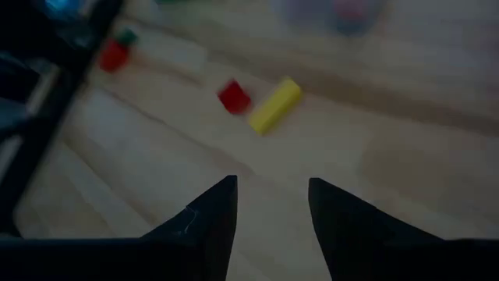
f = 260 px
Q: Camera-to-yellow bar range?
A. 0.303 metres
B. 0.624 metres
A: A.
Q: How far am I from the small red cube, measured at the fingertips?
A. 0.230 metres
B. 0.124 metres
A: A.
